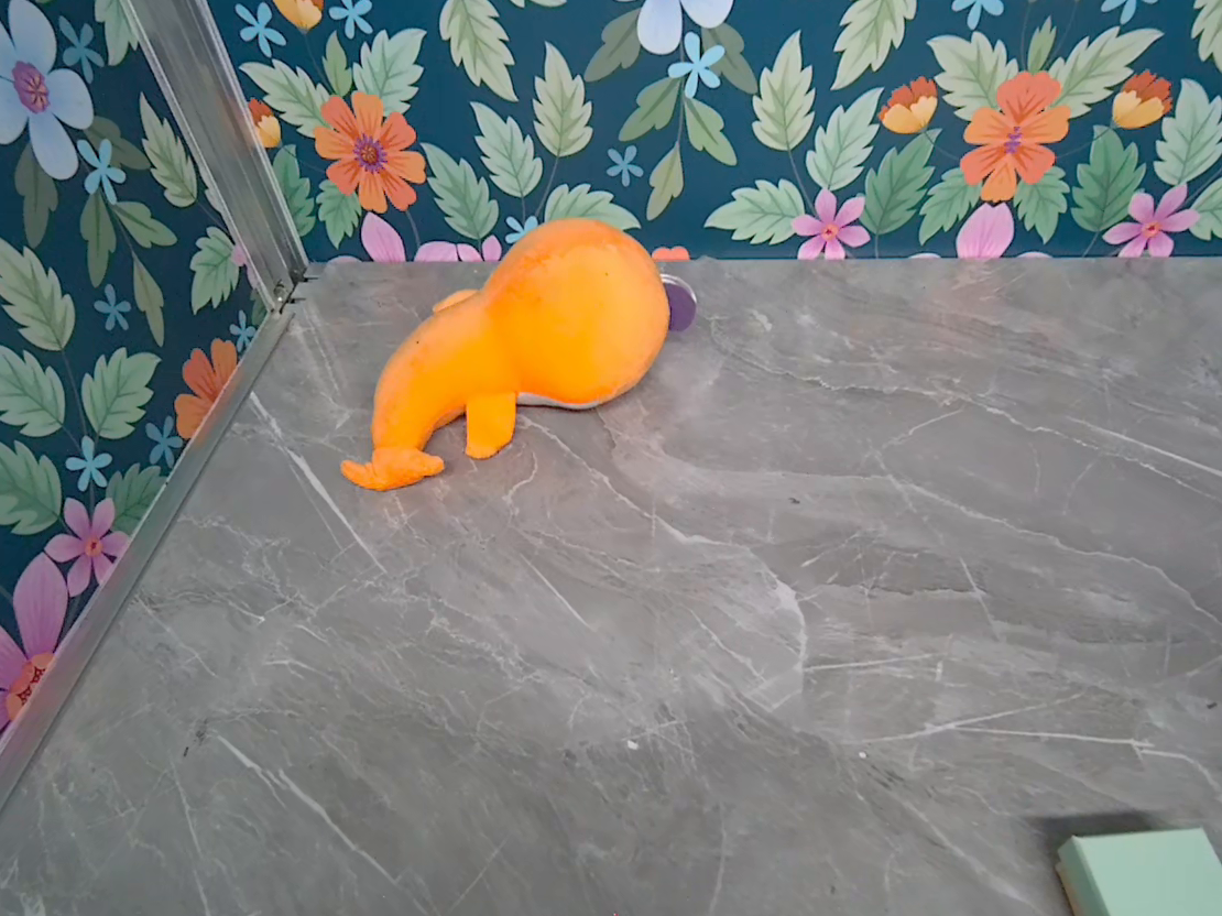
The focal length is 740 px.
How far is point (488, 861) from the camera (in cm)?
32.4
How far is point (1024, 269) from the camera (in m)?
0.56
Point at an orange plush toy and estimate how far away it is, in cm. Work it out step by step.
Pixel: (559, 335)
Endpoints: (357, 484), (649, 256)
Size in the image = √((649 − 357)² + (484 − 256)²) = 370 px
Actual size ≈ 21.9 cm
Distance = focal length × actual size / size in the image = 740 × 21.9 / 370 = 43.8 cm
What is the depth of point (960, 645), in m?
0.37
